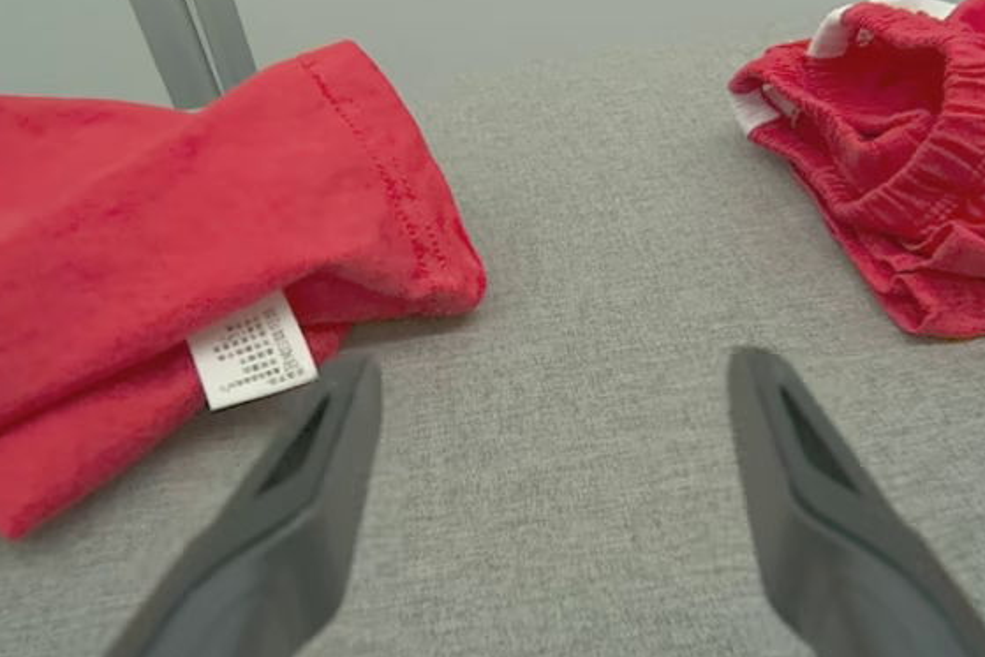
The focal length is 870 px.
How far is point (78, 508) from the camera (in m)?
0.206
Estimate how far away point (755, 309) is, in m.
0.240
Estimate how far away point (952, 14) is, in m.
0.284
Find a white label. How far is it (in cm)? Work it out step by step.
Location: (251, 353)
Edges: (200, 374), (301, 333)
Size in the image = √((301 − 200)² + (374 − 333)²) = 109 px
Actual size ≈ 2.6 cm
Depth = focal length × actual size ÷ size in the image = 870 × 2.6 ÷ 109 = 20.8 cm
